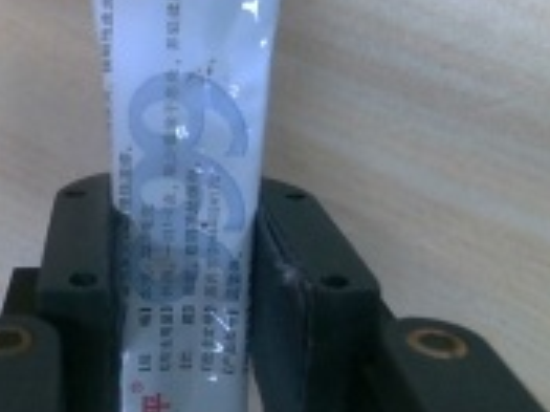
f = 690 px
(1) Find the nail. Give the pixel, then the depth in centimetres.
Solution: Nail not found.
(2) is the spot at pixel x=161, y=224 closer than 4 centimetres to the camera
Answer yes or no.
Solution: No.
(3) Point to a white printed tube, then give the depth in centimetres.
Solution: x=193, y=130, 8.4 centimetres
